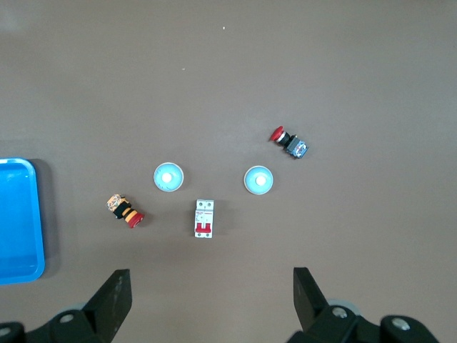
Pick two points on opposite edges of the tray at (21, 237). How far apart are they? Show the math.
Actual size ≈ 25.8 cm
Edge pixels: (22, 158), (22, 281)
Size in pixels = 281 - 158 = 123 px
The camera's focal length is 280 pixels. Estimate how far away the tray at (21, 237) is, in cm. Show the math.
Depth = focal length · actual size / size in pixels = 280 · 25.8 / 123 = 58.7 cm
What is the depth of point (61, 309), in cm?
61.3
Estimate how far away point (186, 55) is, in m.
0.607
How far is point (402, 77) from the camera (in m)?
0.627
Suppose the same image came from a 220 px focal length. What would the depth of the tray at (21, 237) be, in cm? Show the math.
Depth = focal length · actual size / size in pixels = 220 · 25.8 / 123 = 46.1 cm
